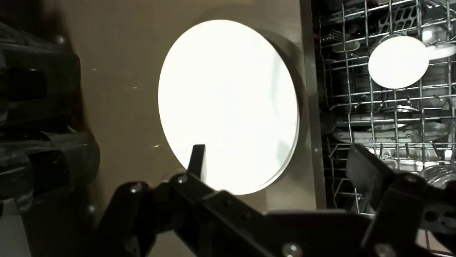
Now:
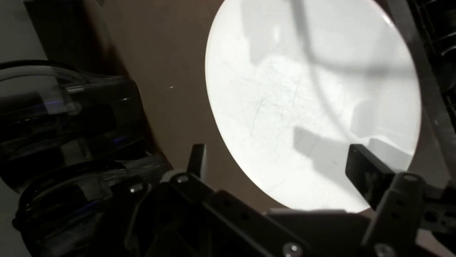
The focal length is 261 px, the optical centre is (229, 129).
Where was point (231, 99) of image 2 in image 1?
[186, 104]
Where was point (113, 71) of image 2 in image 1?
[50, 36]
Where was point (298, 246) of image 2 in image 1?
on the gripper
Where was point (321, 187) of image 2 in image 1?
[240, 182]
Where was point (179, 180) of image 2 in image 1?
on the gripper
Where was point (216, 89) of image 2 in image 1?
[175, 92]
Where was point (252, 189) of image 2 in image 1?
hidden
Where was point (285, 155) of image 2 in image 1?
[220, 155]
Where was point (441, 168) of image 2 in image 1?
[312, 179]
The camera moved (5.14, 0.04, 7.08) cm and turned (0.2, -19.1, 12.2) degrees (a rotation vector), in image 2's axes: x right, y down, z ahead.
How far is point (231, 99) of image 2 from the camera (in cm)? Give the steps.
In image 1: (186, 104)
Lens distortion: small
Without the rotation = (186, 104) rotated by (-0.2, 19.1, -12.2) degrees = (269, 105)
Shift in x = 269 - 231 = 38 px
Pixels from centre = 269 - 229 = 40 px
Depth = (focal length × move right - pixels from centre × move ahead) / shift = (261 × 5.14 - 40 × 7.08) / 38 = (1341.54 - 283.2) / 38 = 1058.34 / 38 = 27.9 cm
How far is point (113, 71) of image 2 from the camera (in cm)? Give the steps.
In image 1: (50, 36)
Lens distortion: small
Without the rotation = (50, 36) rotated by (-0.2, 19.1, -12.2) degrees = (145, 77)
Shift in x = 145 - 113 = 32 px
Pixels from centre = 145 - 229 = -84 px
Depth = (focal length × move right - pixels from centre × move ahead) / shift = (261 × 5.14 - (-84) × 7.08) / 32 = (1341.54 - (-594.72)) / 32 = 1936.26 / 32 = 60.5 cm
